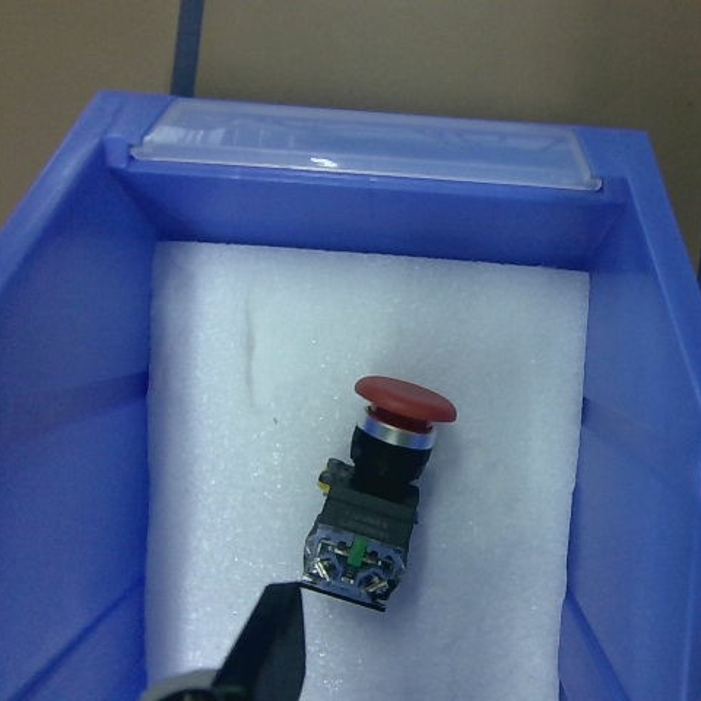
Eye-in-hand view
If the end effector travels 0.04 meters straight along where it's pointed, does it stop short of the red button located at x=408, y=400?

yes

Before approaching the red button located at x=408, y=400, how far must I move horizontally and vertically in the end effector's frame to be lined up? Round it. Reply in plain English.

The alignment correction needed for the red button located at x=408, y=400 in the gripper frame is 0.03 meters to the left and 0.03 meters up.

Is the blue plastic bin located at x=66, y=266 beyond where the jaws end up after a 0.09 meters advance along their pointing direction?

no

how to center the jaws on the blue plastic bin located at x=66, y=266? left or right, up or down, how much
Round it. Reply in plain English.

For the TCP to aim directly at the blue plastic bin located at x=66, y=266, the required in-plane correction is 0.13 meters to the left and 0.08 meters up.

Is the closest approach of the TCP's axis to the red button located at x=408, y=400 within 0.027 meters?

no

